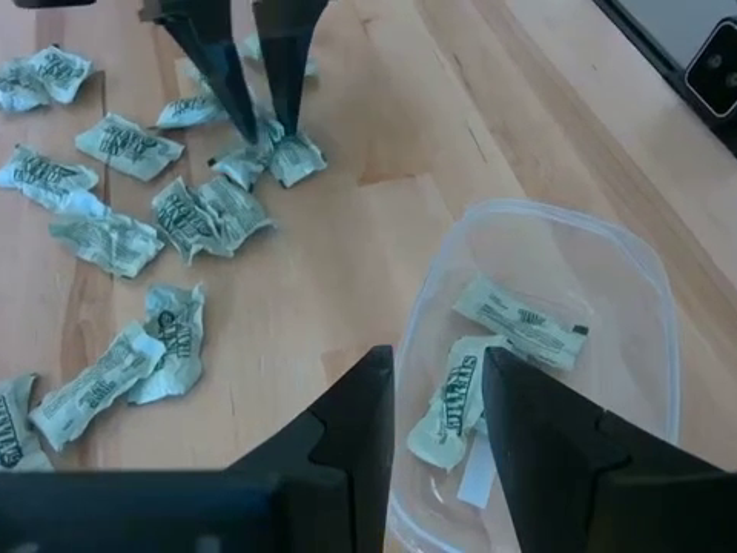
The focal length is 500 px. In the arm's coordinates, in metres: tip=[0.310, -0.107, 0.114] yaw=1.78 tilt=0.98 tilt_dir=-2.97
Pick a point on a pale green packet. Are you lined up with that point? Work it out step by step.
Pale green packet: pixel (547, 344)
Going straight down, the gripper lands at: (407, 489)
Gap right in the image ~ 0.064 m
Gap up in the image ~ 0.060 m
Image right, in the arm's axes = (cos(yaw), sin(yaw)) = (cos(1.78), sin(1.78)) = (-0.208, 0.978)
Image up, in the arm's axes = (-sin(yaw), cos(yaw)) = (-0.978, -0.208)
Move = gap right * image right + gap up * image up = 0.064 * (-0.208, 0.978) + 0.060 * (-0.978, -0.208) = (-0.072, 0.050) m
Target = tip + move = (0.310, -0.107) + (-0.072, 0.050) = (0.238, -0.057) m
Distance to move = sqrt((-0.072)**2 + 0.050**2) = 0.088 m
Lined up (within 0.02 m)? 0.088 >= 0.02, so no
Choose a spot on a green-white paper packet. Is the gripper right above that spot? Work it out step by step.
Green-white paper packet: pixel (76, 401)
Going straight down, the gripper lands at: (407, 489)
Gap right in the image ~ -0.135 m
Gap up in the image ~ 0.029 m
Image right, in the arm's axes = (cos(yaw), sin(yaw)) = (cos(1.78), sin(1.78)) = (-0.208, 0.978)
Image up, in the arm's axes = (-sin(yaw), cos(yaw)) = (-0.978, -0.208)
Move = gap right * image right + gap up * image up = -0.135 * (-0.208, 0.978) + 0.029 * (-0.978, -0.208) = (0.000, -0.138) m
Target = tip + move = (0.310, -0.107) + (0.000, -0.138) = (0.310, -0.245) m
Distance to move = sqrt(0.000**2 + (-0.138)**2) = 0.138 m
Lined up (within 0.02 m)? 0.138 >= 0.02, so no
